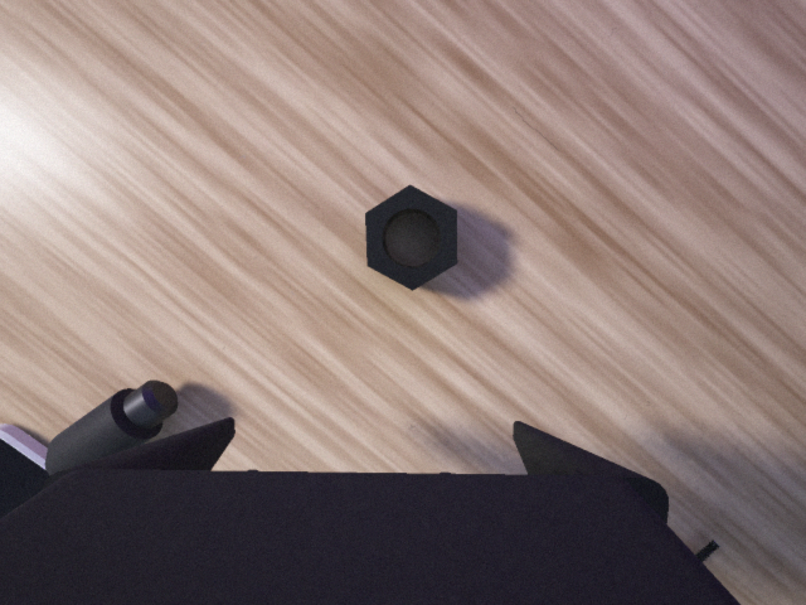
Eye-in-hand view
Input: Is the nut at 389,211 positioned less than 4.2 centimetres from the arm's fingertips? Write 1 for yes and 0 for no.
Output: 0
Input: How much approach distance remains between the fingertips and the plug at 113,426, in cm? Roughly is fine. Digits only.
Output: 2
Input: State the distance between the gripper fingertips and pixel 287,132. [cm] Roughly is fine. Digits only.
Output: 11
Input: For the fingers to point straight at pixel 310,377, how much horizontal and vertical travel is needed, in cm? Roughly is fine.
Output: left 3, then up 0
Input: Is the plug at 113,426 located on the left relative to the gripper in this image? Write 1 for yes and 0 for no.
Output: 1
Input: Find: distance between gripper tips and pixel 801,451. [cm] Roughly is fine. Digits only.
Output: 18
